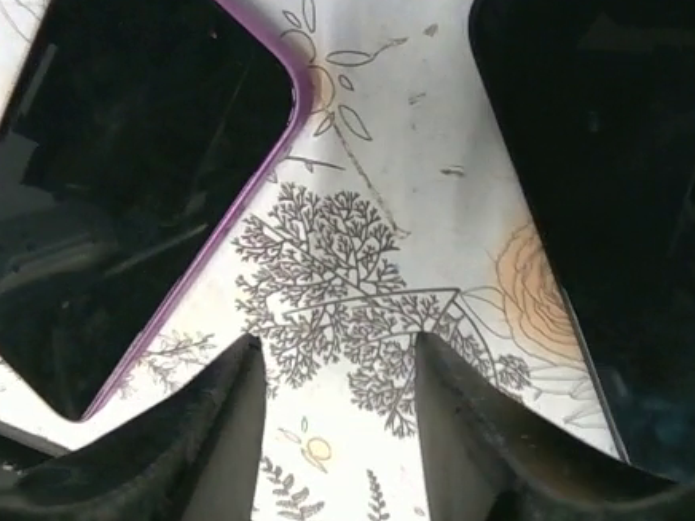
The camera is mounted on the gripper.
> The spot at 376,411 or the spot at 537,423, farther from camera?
the spot at 376,411
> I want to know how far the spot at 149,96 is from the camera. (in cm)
17.2 cm
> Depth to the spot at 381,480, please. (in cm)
19.7 cm
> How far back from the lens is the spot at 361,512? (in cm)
20.3 cm
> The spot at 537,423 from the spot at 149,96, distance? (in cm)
12.6 cm
